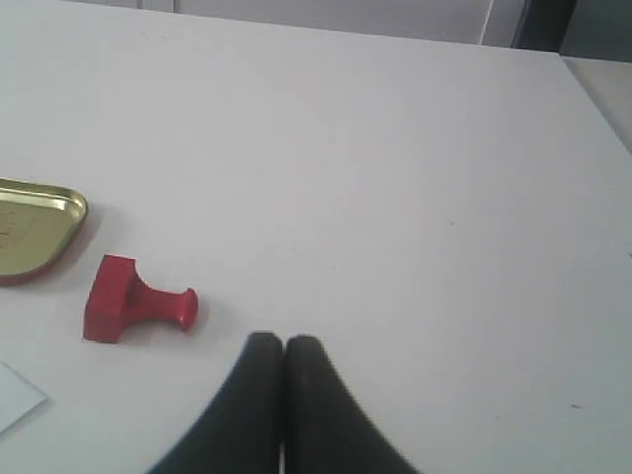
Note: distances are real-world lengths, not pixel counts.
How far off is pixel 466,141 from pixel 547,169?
~6.5 cm.

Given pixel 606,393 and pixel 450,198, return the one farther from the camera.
Pixel 450,198.

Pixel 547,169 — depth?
~50.6 cm.

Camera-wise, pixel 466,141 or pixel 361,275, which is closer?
Pixel 361,275.

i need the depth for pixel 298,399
~9.5 cm.

